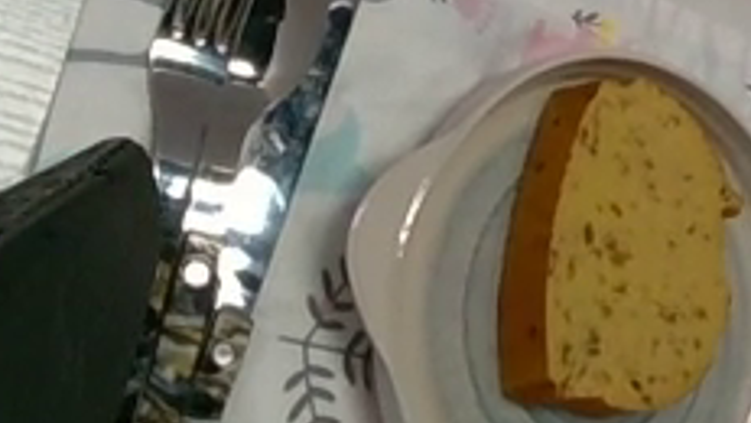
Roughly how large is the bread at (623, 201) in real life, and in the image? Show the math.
True size ~ 11.0 cm
Edges: (605, 412), (635, 78)
Size in pixels = sqrt((635 - 605)**2 + (412 - 78)**2) = 335 px
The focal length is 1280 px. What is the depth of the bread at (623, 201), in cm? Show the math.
Distance = focal length * true size / size in pixels = 1280 * 11.0 / 335 = 42.0 cm
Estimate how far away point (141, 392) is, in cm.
33.8
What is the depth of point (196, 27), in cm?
36.5
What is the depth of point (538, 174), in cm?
42.4
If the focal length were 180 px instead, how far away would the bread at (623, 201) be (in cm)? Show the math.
Distance = focal length * true size / size in pixels = 180 * 11.0 / 335 = 5.9 cm
